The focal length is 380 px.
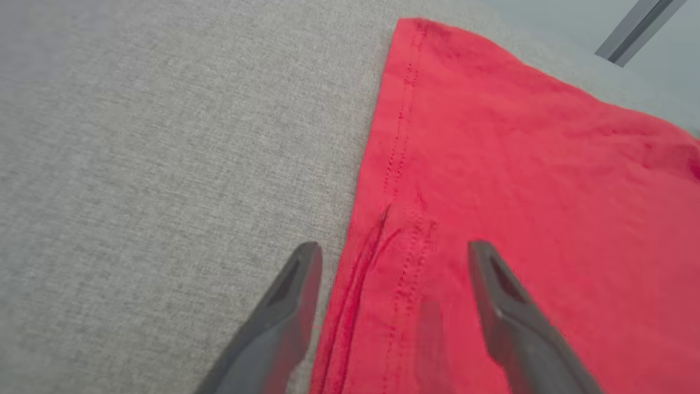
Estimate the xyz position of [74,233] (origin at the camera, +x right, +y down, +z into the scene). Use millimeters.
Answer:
(-88, 12, 130)

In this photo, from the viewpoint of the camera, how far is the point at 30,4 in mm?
188

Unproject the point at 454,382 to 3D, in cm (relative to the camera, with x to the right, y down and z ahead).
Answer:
(3.4, 6.1, 11.5)

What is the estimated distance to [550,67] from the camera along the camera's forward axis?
26.9 centimetres

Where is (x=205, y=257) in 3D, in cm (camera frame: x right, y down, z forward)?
(-4.8, 2.1, 13.2)

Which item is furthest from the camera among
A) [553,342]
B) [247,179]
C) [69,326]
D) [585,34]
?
[585,34]

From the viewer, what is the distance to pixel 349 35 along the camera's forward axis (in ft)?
0.74

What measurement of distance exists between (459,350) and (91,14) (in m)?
0.22

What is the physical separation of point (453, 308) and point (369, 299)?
0.03 m

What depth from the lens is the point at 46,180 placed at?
0.454ft

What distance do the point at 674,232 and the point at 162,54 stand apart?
0.904 feet

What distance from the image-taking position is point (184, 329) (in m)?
0.12

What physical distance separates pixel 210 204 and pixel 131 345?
0.170 ft

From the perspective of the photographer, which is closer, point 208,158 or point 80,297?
point 80,297

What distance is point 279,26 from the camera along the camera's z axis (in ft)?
0.70

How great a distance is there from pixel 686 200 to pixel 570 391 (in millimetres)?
231

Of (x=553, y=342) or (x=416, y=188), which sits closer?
(x=553, y=342)

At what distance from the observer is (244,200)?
14.7cm

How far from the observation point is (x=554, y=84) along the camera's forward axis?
228mm

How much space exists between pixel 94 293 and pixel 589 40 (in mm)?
725

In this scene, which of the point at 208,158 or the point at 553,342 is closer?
the point at 553,342

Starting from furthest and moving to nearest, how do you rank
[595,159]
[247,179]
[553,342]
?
[595,159], [247,179], [553,342]

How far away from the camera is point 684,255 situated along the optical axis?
0.574ft
